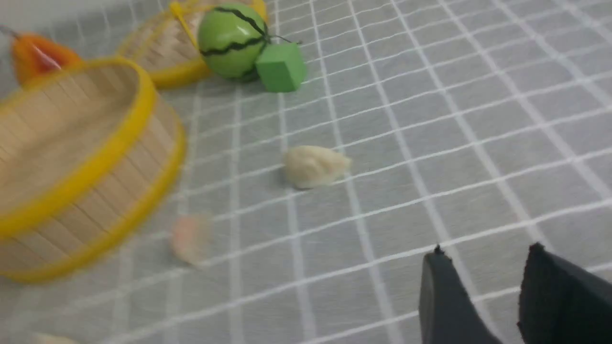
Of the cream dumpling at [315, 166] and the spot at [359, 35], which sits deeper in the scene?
The spot at [359, 35]
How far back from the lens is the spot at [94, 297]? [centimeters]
33.5 centimeters
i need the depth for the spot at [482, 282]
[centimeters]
23.5 centimeters
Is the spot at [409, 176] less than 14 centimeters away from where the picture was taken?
No
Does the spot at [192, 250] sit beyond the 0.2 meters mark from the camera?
Yes
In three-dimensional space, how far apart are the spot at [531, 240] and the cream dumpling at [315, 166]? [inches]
5.9 inches
